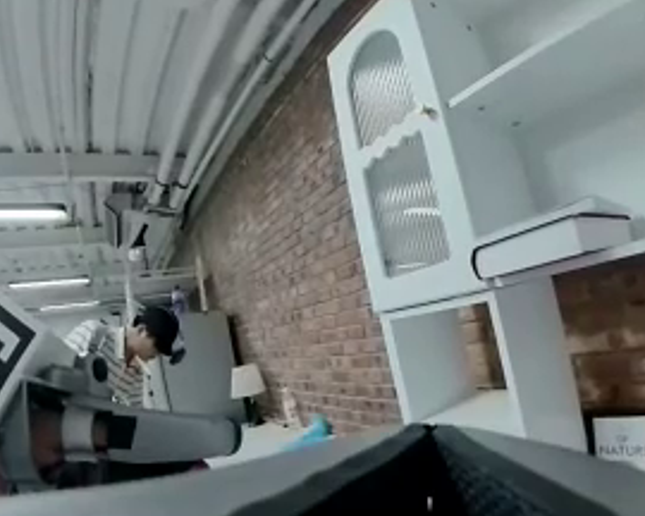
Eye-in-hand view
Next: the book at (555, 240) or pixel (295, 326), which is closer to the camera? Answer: The book at (555, 240) is the nearer one.
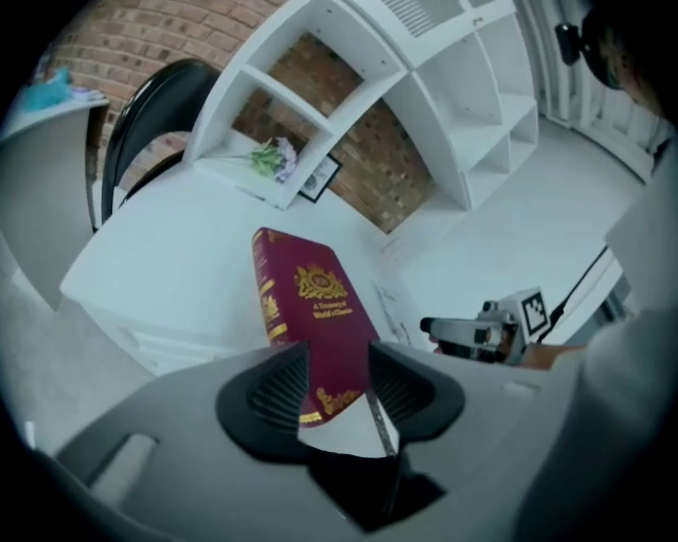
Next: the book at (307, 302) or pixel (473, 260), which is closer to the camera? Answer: The book at (307, 302) is the nearer one.
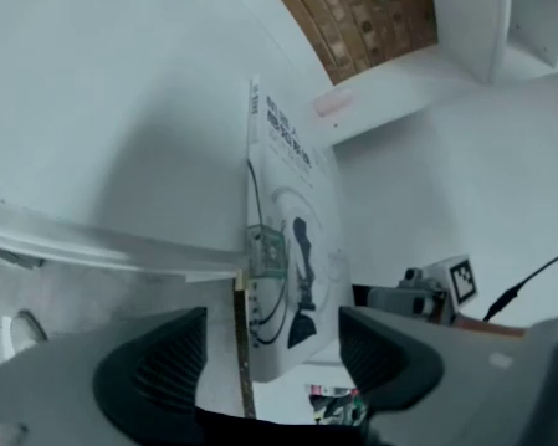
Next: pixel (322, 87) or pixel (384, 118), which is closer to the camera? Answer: Pixel (384, 118) is the nearer one.
